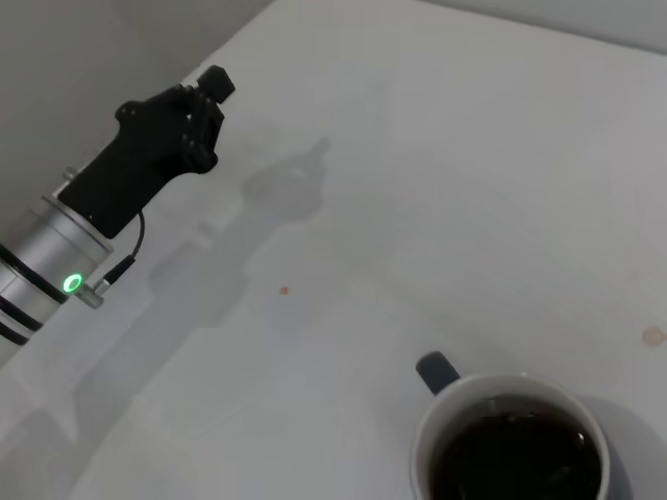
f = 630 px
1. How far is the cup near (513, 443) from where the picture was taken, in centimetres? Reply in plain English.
The z-distance from the camera to the cup near (513, 443) is 33.6 cm.
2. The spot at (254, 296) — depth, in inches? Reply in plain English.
The camera is separated from the spot at (254, 296) by 18.6 in.
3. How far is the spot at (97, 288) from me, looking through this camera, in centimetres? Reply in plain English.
The depth of the spot at (97, 288) is 42.3 cm.
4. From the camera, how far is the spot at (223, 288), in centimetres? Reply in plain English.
From the lens, the spot at (223, 288) is about 48.9 cm away.
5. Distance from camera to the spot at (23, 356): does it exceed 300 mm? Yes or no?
Yes.
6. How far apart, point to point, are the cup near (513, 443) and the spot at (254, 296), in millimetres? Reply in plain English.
The vector from the cup near (513, 443) to the spot at (254, 296) has a length of 217 mm.
